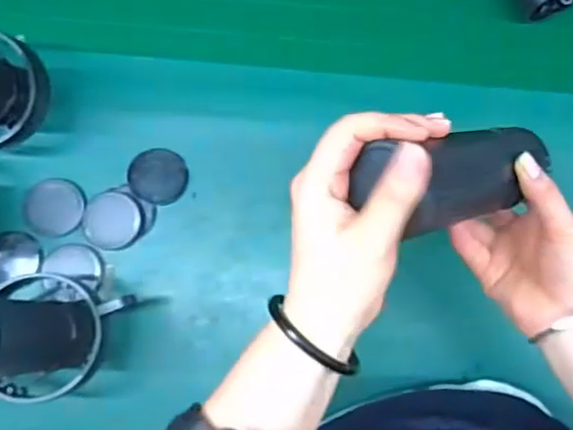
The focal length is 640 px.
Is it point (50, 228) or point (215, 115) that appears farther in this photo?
point (215, 115)

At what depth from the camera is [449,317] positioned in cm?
56.0

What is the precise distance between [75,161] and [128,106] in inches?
2.98

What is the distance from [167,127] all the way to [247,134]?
82 mm

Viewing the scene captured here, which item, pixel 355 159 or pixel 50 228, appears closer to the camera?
pixel 355 159

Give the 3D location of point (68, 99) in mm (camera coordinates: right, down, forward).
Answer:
(-199, -108, 645)

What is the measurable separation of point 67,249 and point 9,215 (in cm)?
6.0

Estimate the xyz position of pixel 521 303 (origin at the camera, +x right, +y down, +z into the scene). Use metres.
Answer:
(0.148, 0.056, 0.385)

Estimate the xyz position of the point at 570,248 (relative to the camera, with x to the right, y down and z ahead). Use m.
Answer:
(0.173, 0.021, 0.366)

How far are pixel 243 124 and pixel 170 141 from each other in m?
0.077

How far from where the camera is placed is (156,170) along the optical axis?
605 millimetres

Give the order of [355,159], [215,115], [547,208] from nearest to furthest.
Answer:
[355,159] < [547,208] < [215,115]

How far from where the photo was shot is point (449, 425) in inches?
15.51

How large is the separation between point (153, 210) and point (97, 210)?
49 millimetres

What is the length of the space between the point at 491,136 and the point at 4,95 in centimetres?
41.0

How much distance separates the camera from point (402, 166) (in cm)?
29.7

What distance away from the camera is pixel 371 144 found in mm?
326

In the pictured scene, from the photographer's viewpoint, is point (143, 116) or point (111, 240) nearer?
point (111, 240)

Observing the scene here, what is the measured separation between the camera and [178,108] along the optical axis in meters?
0.689

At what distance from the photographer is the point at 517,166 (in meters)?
0.372

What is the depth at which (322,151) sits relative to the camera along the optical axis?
327mm

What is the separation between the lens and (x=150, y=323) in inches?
24.23

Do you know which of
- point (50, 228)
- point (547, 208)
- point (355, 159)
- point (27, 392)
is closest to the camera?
point (355, 159)
